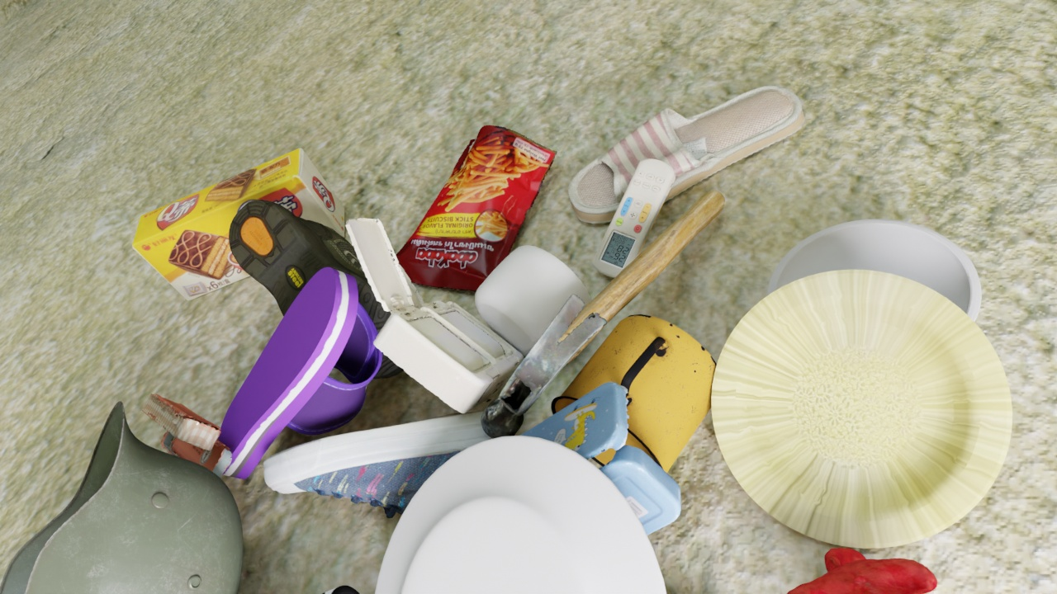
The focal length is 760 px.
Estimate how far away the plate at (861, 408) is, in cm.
52.5
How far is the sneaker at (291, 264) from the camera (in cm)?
81.1
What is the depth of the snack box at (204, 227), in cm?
94.7
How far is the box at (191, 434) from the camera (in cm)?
72.8
